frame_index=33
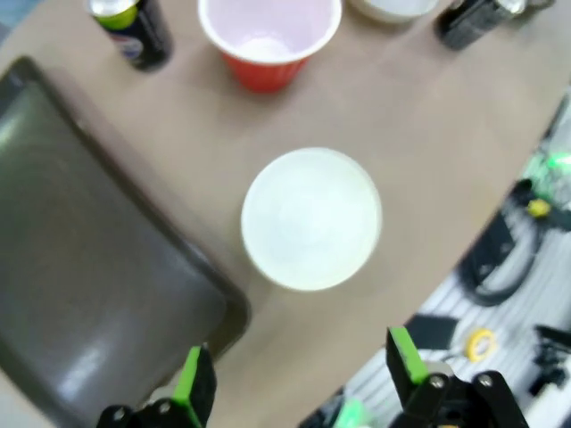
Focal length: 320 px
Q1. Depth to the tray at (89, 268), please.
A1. Around 27.3 cm

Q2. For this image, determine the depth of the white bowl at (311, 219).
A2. Around 25.8 cm

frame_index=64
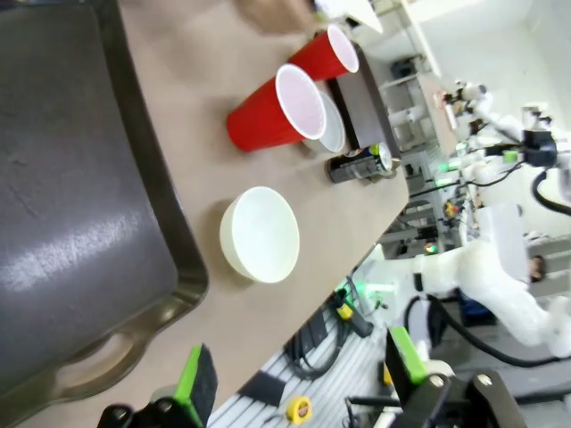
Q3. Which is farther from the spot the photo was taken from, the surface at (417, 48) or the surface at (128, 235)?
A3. The surface at (417, 48)

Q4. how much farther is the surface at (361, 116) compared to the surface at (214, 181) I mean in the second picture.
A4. Around 40.5 cm

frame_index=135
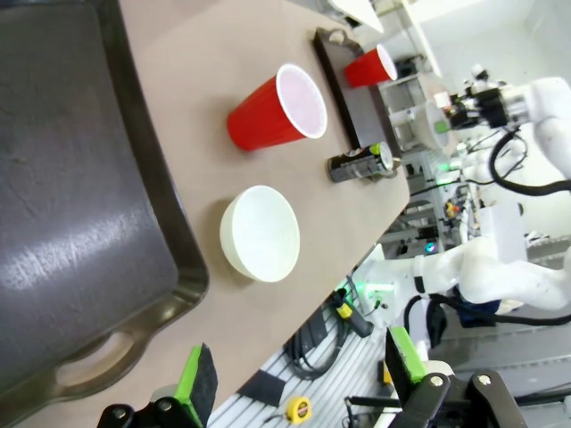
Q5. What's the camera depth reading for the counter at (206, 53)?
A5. Around 40.2 cm

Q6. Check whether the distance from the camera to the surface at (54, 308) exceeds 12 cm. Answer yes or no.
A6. Yes

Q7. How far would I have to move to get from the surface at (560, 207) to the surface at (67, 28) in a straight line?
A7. Around 460.1 cm

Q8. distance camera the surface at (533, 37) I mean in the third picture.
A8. Around 271.5 cm

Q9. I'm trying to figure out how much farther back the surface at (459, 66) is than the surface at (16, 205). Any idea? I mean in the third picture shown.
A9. Around 322.9 cm

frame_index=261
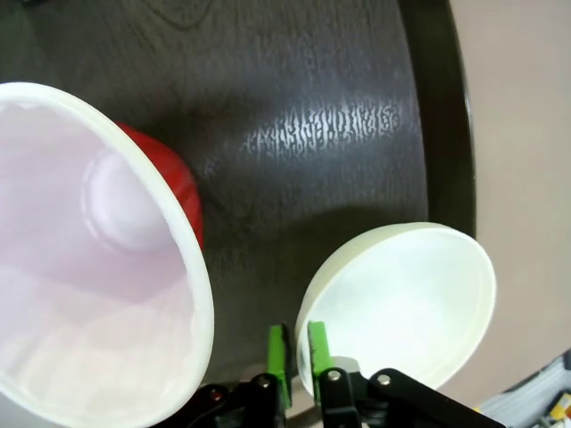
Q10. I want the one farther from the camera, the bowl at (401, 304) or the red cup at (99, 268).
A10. The bowl

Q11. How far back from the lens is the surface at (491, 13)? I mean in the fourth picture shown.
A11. Around 15.4 cm

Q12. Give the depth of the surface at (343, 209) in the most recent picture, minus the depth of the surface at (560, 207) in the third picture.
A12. -282.8 cm

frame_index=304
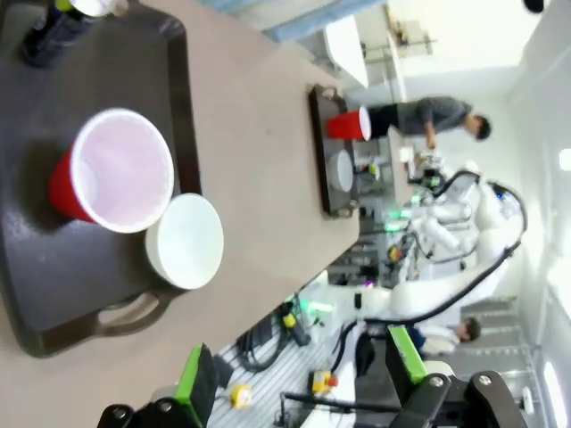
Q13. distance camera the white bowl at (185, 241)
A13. Around 36.5 cm

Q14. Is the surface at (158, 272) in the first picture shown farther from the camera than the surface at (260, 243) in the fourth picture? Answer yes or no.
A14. Yes

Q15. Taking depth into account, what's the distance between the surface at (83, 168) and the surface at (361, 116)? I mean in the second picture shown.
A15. Around 69.1 cm

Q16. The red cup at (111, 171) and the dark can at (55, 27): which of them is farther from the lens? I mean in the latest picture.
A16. The red cup

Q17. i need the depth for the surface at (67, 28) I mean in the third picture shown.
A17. Around 24.1 cm

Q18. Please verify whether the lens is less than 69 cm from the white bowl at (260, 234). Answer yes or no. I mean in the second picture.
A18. Yes

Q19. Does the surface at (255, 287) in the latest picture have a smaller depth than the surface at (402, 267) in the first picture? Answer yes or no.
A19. No

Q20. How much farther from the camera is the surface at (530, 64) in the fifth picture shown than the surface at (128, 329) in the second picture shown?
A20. 266.3 cm

